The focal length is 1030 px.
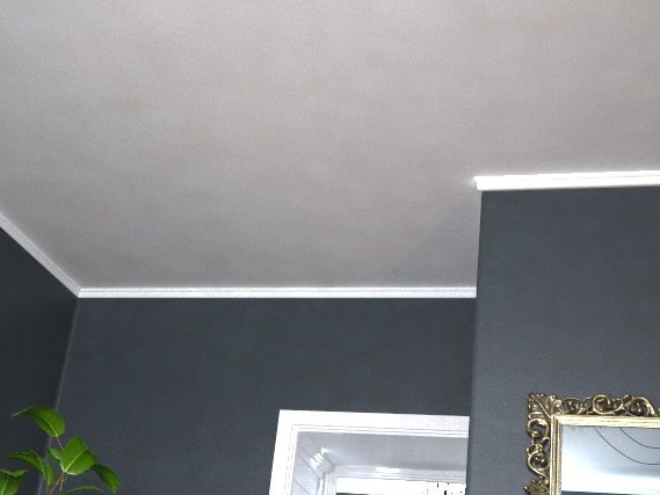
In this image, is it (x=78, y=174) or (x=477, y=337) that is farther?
(x=78, y=174)

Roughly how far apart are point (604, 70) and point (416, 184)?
109 cm

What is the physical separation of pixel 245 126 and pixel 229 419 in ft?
6.18

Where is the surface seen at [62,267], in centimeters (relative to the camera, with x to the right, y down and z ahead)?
(-154, 11, 585)

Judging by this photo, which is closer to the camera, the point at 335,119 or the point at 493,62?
the point at 493,62

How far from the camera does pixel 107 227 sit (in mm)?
5319

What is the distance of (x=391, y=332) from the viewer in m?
5.54

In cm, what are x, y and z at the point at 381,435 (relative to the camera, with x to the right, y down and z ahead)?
(26, 97, 530)

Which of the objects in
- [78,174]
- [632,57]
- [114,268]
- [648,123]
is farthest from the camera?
[114,268]

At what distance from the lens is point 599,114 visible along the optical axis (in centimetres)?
400

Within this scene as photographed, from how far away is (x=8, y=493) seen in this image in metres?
4.48

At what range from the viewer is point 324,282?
566cm

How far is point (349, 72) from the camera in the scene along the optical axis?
154 inches

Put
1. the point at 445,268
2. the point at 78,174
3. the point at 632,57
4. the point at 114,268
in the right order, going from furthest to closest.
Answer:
the point at 114,268, the point at 445,268, the point at 78,174, the point at 632,57

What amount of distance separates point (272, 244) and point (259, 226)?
7.5 inches

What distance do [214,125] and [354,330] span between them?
170 cm

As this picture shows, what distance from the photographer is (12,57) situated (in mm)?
4028

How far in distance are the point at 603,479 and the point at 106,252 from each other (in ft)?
9.78

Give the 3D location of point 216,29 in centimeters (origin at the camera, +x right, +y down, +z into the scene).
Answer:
(-41, -78, 375)

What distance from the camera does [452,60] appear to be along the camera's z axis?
3793mm

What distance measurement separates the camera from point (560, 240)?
14.2ft

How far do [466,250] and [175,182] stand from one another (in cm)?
147
